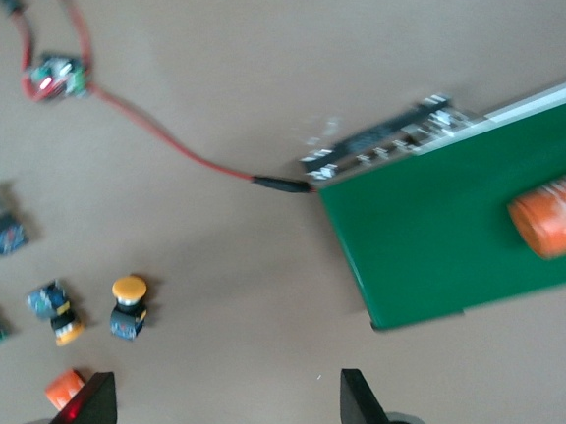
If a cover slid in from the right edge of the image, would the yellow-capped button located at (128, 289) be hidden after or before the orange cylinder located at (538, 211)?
after
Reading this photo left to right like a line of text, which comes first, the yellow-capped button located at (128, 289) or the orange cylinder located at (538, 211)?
the yellow-capped button
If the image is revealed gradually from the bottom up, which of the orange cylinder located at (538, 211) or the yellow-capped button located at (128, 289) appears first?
the yellow-capped button
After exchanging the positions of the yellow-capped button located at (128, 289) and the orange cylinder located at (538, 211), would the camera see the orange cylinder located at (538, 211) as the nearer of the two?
no
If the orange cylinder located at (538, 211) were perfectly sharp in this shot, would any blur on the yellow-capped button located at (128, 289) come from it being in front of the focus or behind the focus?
behind the focus
